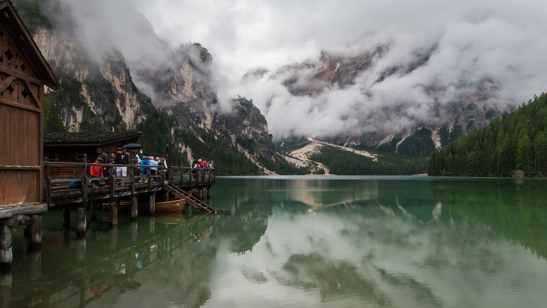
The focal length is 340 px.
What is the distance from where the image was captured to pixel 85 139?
31212mm

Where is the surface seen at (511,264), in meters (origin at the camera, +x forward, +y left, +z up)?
(13.87, -9.80, -4.54)

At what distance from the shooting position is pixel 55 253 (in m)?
15.0

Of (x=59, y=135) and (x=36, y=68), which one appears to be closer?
(x=36, y=68)

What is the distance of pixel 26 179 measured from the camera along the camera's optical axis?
40.8 ft

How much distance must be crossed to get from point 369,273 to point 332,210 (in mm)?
21181

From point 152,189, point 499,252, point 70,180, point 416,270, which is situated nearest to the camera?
point 416,270

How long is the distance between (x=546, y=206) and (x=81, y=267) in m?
40.6

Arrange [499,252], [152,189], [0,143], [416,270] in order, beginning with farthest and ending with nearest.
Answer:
[152,189] → [499,252] → [416,270] → [0,143]

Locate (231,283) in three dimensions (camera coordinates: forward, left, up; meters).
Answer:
(11.71, 1.44, -4.47)

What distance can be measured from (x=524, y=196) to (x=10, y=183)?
178 ft

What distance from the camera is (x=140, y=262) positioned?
14342mm

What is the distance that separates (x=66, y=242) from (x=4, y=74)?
929 cm

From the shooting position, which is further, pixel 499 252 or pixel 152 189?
pixel 152 189

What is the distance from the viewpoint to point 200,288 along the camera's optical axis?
11149 mm

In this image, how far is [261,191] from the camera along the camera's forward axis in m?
65.3

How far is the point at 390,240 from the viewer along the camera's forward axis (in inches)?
756

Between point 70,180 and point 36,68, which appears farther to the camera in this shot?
point 70,180

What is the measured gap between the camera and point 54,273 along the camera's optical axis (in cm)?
1229

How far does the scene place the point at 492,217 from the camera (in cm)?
2720

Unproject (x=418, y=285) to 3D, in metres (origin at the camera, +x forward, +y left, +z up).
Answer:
(11.39, -4.89, -4.45)

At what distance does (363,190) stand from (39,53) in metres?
60.5

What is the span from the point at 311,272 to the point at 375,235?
8923mm
